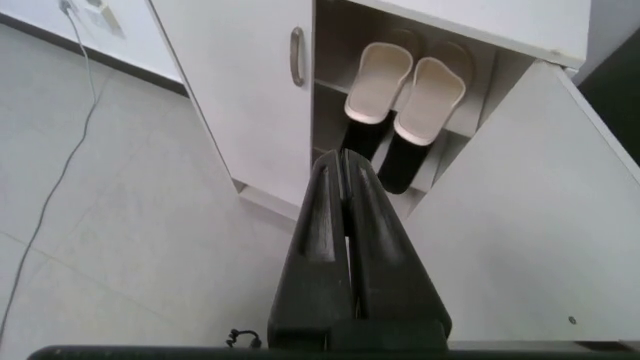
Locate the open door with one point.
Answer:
[500,230]

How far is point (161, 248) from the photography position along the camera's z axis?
3.393 feet

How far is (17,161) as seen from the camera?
46.46 inches

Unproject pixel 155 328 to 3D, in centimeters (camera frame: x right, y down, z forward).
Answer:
(-47.0, 43.7, 95.0)

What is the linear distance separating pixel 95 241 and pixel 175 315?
0.376m

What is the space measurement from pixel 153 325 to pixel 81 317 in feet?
0.743

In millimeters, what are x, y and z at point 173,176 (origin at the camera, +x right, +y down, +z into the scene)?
(-492, -8, 1123)

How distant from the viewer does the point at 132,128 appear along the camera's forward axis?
1201 mm

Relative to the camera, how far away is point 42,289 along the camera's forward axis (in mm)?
1015

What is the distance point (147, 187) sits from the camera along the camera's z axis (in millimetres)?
1113

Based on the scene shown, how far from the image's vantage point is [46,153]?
118.7 cm

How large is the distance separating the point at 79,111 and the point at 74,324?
2.529 feet

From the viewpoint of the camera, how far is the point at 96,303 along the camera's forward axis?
0.987 metres

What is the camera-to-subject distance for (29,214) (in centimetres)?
109.4

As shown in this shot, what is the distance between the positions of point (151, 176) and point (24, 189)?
44.6 centimetres
